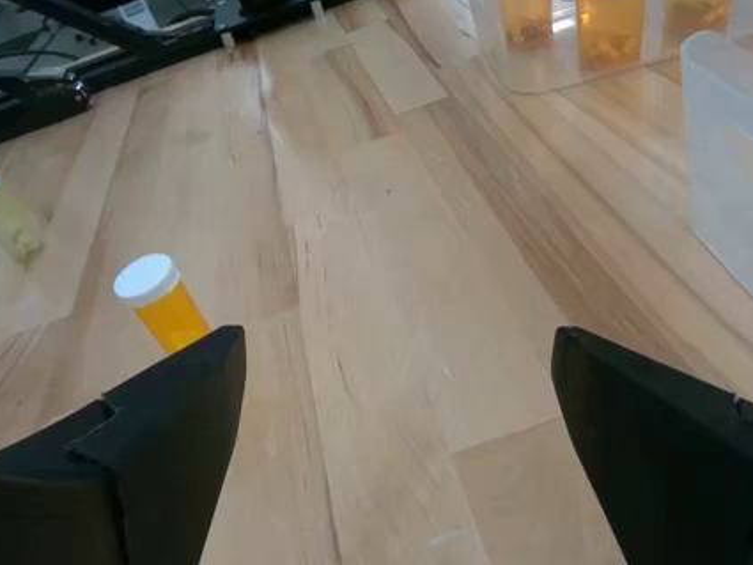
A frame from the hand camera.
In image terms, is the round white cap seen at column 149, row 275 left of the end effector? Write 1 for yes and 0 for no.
1
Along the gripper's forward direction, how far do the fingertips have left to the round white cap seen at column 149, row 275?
12.5 centimeters
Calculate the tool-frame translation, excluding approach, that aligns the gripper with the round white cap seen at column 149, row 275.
9.6 centimeters left and 3.9 centimeters down
